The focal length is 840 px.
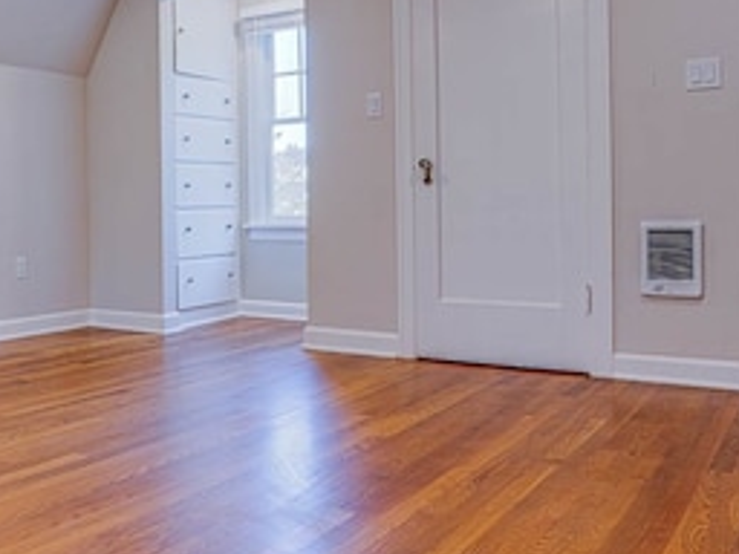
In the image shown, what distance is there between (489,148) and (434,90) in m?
0.38

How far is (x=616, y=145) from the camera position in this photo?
3.81 m

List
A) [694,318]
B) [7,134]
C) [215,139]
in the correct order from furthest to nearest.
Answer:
[215,139] → [7,134] → [694,318]

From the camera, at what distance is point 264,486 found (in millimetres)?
2261

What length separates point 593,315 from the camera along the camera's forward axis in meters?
3.91

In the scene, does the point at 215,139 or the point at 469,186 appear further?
the point at 215,139

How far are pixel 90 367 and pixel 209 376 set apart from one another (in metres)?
0.61

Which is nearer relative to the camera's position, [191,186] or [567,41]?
[567,41]

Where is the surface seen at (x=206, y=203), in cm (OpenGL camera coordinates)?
(-107, 48, -537)

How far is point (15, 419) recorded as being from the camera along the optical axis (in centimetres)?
282

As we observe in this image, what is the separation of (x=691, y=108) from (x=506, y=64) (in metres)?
0.75

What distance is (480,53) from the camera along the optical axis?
402cm

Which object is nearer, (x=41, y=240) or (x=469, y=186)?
(x=469, y=186)

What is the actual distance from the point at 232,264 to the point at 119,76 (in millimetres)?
1500

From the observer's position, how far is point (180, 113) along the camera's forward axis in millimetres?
5079

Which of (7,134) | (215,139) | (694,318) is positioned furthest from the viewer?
(215,139)

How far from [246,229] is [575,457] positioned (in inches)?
140

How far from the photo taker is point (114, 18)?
4955 mm

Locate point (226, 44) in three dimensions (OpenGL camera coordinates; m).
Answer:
(-0.98, 1.59, -5.60)

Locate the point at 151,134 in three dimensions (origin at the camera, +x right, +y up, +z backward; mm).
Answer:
(-1322, 871, -4938)

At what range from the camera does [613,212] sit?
384 centimetres

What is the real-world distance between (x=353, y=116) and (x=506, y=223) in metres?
0.90

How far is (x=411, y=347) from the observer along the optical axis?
4263 mm
